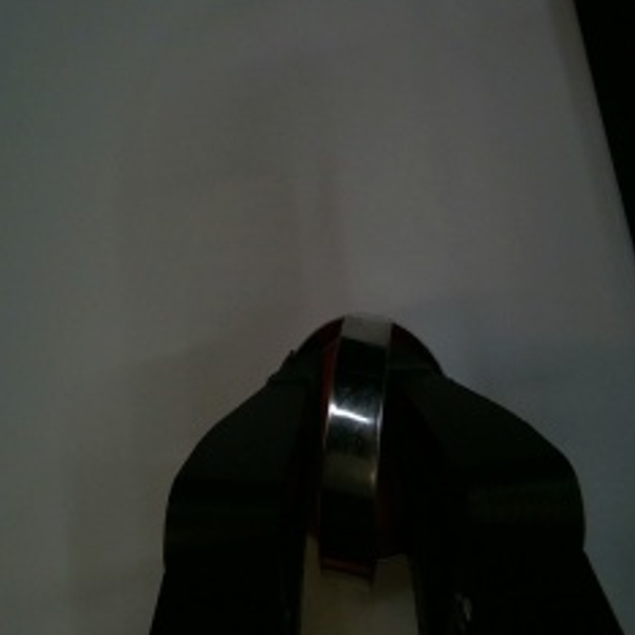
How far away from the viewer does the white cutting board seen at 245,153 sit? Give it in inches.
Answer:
6.7
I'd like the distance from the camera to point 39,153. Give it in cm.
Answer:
18.6
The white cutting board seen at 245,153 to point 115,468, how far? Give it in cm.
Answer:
10.6
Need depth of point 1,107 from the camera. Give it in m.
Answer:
0.192
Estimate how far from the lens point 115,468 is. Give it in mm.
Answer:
164
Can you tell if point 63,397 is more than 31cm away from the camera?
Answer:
Nope
